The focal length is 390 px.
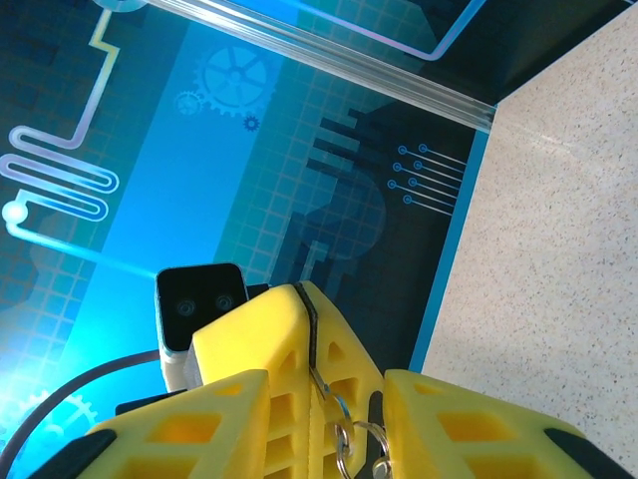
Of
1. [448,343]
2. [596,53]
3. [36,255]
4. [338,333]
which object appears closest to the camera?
[338,333]

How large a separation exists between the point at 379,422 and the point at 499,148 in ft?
2.13

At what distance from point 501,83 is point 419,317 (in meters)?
0.46

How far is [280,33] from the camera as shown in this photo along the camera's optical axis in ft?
2.43

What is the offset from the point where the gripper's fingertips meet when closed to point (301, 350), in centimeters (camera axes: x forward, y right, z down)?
(0.6, -0.6, -0.7)

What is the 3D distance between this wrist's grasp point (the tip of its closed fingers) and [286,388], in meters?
0.01

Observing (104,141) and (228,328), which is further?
(104,141)

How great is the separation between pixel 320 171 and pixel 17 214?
0.54 m

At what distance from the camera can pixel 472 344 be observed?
546mm

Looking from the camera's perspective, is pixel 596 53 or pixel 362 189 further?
pixel 362 189

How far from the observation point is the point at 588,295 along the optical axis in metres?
0.38

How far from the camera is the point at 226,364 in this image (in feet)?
0.34

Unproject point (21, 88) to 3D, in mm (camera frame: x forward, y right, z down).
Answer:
(688, -533, -276)

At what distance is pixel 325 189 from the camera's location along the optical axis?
2.475 ft

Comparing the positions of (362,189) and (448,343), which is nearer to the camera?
(448,343)

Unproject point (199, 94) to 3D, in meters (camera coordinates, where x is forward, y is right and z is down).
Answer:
(0.735, -0.228, -0.282)

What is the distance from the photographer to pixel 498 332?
0.49 meters

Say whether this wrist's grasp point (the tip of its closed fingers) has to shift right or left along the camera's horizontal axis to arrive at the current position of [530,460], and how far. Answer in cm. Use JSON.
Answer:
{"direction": "right", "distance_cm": 2.9}

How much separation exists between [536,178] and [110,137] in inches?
27.88

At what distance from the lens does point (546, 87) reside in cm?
57.9

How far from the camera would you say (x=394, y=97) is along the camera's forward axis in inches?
30.69

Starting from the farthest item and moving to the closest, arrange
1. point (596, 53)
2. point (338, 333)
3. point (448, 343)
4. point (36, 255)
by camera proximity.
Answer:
point (36, 255), point (448, 343), point (596, 53), point (338, 333)

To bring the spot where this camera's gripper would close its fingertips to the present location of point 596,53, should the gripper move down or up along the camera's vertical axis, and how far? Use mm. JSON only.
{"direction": "up", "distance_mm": 276}

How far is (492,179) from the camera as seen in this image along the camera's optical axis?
64.8 centimetres

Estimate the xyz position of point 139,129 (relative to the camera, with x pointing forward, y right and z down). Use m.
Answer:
(0.714, -0.334, -0.211)

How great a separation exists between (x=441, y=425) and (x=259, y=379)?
3.8 centimetres

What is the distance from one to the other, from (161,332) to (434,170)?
0.71 m
